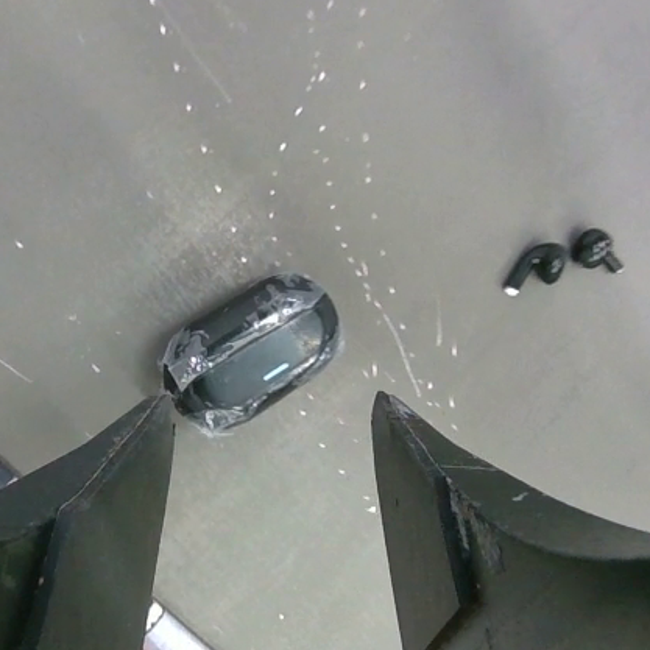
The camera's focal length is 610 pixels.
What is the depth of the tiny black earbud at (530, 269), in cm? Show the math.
True span ≈ 2.6 cm
Endpoints: (509, 276), (567, 257)
Span in the image = √((567 - 509)² + (276 - 257)²) = 61 px
Distance = focal length × true span / span in the image = 610 × 2.6 / 61 = 26.0 cm
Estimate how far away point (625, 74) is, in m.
0.293
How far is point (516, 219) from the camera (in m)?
0.271
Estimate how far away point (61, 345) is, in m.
0.204
